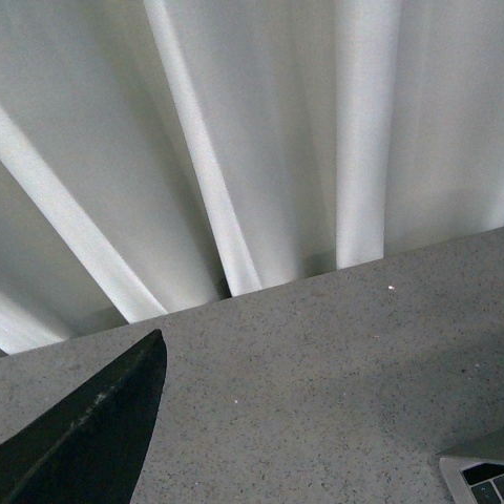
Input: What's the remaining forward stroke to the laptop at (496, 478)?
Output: It's 116 mm.
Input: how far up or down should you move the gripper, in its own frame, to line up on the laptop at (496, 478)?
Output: It's 239 mm down.
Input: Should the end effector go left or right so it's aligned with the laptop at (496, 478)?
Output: My answer: right.
